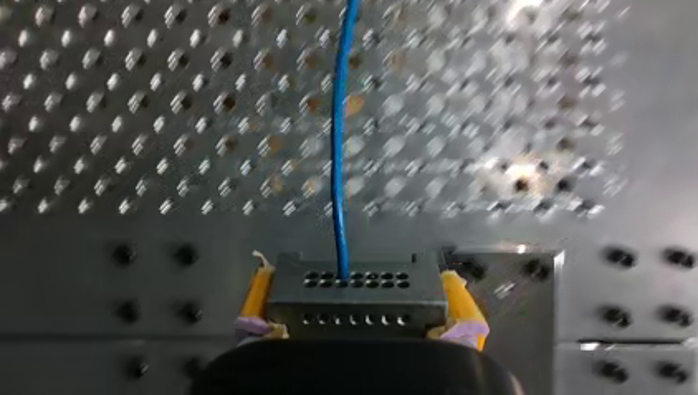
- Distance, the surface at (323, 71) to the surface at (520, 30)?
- ~92 mm.
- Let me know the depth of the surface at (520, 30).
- ~231 mm.
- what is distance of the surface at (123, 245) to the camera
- ~245 mm.
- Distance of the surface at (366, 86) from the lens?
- ~235 mm.
